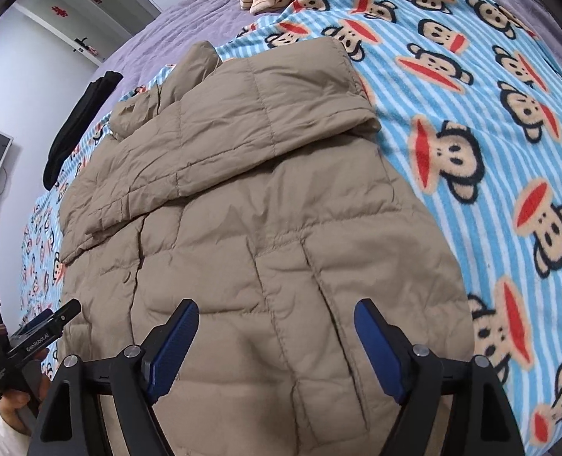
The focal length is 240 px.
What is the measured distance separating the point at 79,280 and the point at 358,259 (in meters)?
0.382

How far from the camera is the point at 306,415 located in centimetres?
11.9

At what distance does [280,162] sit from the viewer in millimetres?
190

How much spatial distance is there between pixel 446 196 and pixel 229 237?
0.180 metres

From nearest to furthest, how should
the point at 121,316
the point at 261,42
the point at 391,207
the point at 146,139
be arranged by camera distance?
1. the point at 391,207
2. the point at 121,316
3. the point at 146,139
4. the point at 261,42

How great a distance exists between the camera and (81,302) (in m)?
0.217

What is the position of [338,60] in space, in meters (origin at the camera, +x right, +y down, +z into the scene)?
(0.060, -0.175, 0.197)

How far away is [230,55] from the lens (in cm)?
34.7

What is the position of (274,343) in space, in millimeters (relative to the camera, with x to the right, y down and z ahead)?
(-4, 76, 142)

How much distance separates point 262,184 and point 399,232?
0.357ft

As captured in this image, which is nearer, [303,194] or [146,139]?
[303,194]

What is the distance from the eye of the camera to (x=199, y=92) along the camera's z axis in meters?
0.243

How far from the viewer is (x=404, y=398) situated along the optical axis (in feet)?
0.170

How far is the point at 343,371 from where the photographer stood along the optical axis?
0.409ft

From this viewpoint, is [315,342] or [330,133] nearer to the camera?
[315,342]

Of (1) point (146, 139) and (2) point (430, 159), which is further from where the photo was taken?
(1) point (146, 139)

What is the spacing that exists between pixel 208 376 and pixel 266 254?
0.103 m

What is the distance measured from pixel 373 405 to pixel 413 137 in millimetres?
215

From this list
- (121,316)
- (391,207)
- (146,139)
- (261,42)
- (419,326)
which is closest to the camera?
(419,326)

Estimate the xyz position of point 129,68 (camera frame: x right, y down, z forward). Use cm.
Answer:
(-51.8, -56.6, 55.7)

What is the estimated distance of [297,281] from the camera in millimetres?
157

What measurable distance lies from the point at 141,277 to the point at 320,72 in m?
0.272

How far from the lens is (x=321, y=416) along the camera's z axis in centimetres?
11.6
